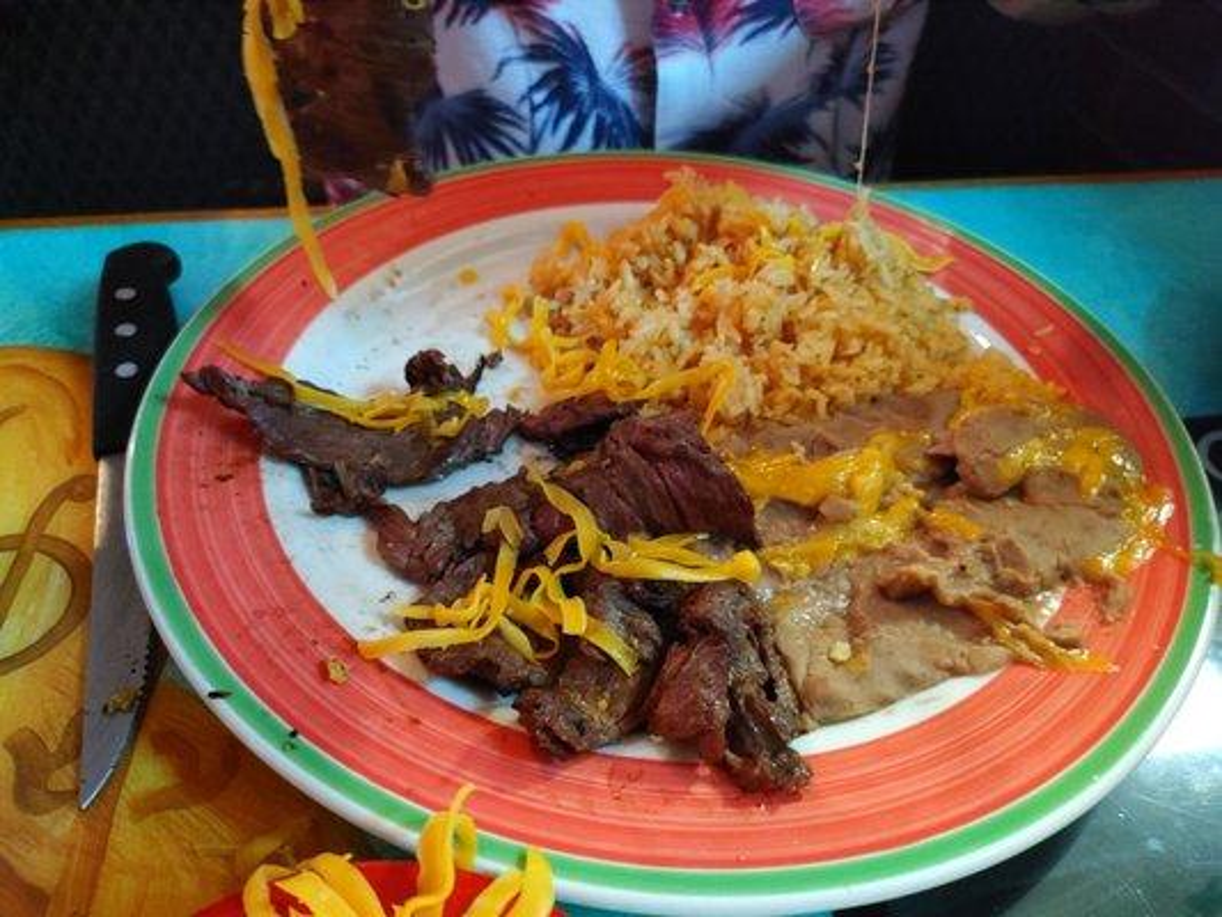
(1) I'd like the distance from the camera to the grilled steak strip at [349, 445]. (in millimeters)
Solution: Looks like 512 millimeters.
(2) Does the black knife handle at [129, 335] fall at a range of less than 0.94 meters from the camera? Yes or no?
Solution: yes
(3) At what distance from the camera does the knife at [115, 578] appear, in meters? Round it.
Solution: That's 0.48 meters.
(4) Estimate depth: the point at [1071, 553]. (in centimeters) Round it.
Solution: It's 50 centimeters away.
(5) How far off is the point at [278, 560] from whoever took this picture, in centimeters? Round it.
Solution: Estimated at 48 centimeters.
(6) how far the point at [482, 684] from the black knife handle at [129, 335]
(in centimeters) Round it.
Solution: About 17 centimeters apart.
